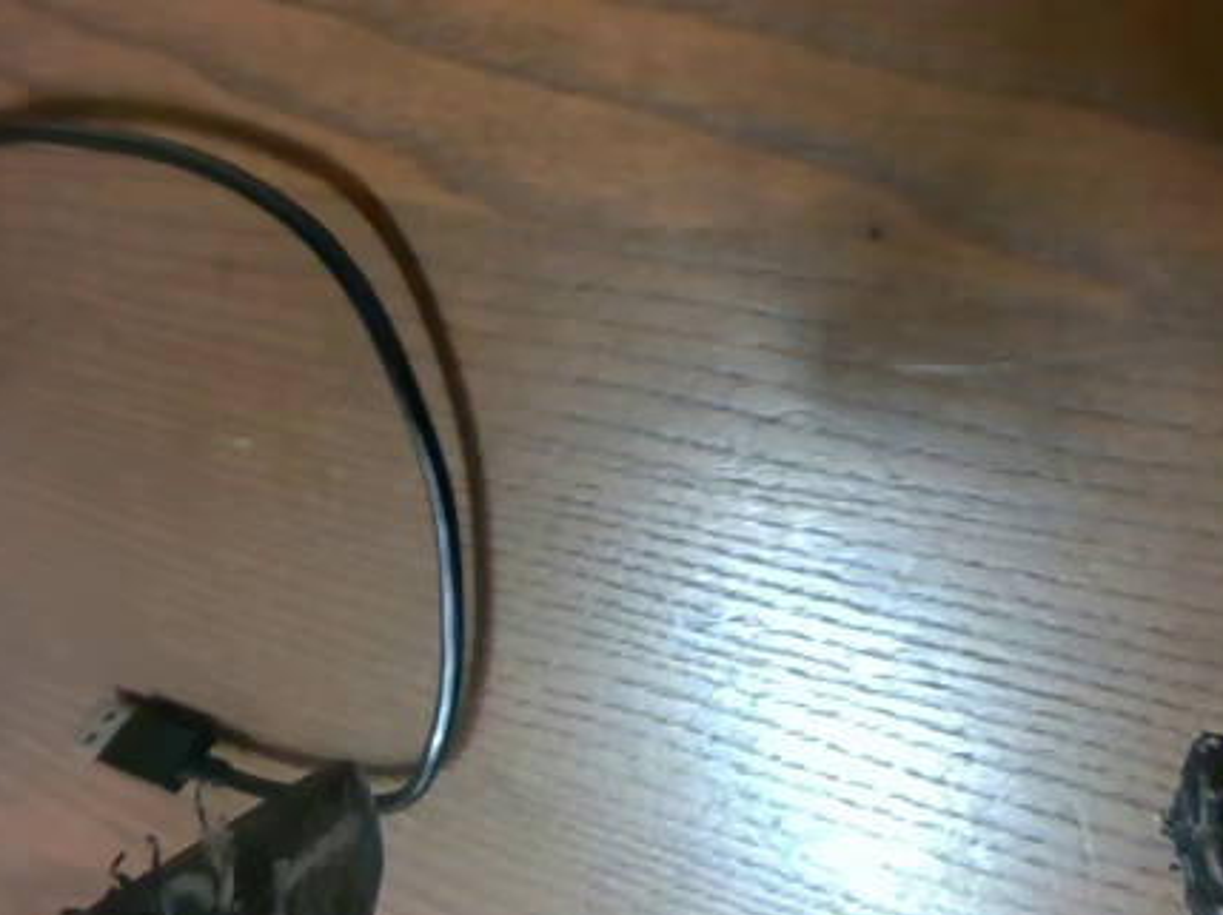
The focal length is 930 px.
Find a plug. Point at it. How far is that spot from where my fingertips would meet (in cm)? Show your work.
Where the fingertips would meet: at (747, 849), depth ≈ 9.5 cm
Plug: at (146, 736), depth ≈ 21.6 cm
Ahead = object depth - fingertip depth = 21.6 - 9.5 = 12.1 cm
Right of the fingertips ≈ -14.2 cm
Down from the fingertips ≈ 1.9 cm
Total distance = sqrt(ahead^2 + right^2 + down^2) = sqrt(12.1^2 + (-14.2)^2 + 1.9^2) = 18.8 cm
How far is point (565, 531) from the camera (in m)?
0.168
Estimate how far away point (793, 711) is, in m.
0.164
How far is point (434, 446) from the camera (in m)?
0.171
